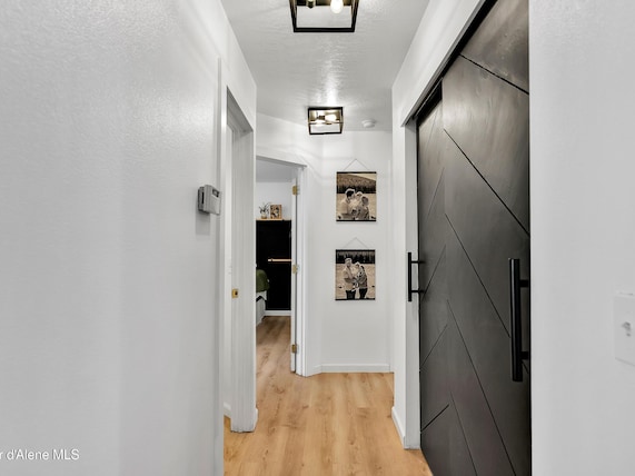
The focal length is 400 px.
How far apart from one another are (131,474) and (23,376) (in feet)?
1.77

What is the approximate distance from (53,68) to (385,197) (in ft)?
12.0

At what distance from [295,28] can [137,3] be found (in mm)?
913

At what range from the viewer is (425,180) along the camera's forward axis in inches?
96.3

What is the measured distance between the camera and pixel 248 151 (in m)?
2.88

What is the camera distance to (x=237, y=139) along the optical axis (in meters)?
2.87

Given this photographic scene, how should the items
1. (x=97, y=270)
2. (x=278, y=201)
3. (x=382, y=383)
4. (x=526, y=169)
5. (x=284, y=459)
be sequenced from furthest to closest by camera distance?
(x=278, y=201) → (x=382, y=383) → (x=284, y=459) → (x=526, y=169) → (x=97, y=270)

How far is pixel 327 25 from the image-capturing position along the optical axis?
183 cm

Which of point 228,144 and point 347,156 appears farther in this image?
point 347,156

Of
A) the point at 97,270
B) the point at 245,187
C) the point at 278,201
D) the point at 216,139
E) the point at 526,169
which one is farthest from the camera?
the point at 278,201

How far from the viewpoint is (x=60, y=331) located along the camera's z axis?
715 mm

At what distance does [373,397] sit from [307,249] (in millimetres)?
1515

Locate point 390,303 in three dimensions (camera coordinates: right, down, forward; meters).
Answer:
(0.76, 0.67, 4.11)

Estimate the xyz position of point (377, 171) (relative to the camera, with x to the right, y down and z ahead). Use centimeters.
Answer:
(63, -70, 419)

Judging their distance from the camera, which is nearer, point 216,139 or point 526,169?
point 526,169

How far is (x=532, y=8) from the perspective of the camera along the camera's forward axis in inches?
38.5

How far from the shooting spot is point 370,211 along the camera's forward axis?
13.7 ft

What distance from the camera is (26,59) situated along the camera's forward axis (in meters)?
0.63

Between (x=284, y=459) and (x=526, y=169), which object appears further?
(x=284, y=459)

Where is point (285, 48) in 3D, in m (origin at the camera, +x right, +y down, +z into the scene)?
(-0.20, -1.15, 2.42)

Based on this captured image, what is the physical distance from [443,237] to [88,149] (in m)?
1.66

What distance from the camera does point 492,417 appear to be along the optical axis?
1.35 meters

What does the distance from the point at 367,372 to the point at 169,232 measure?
330cm
